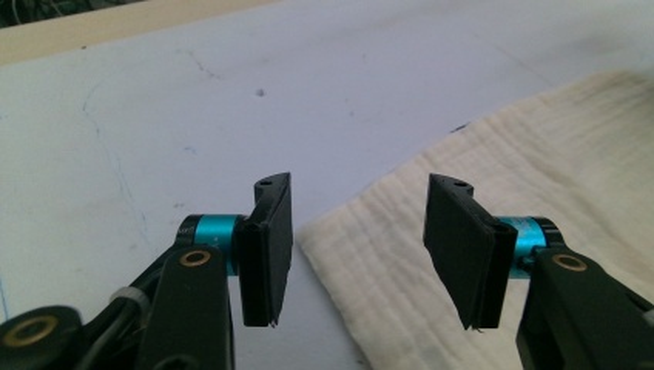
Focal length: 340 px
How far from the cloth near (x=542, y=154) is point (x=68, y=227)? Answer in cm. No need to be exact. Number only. 26
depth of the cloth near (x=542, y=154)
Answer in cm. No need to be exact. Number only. 21
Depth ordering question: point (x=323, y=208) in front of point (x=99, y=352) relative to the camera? Nope
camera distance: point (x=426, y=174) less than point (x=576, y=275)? Nope
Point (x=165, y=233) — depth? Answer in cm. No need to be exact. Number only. 15
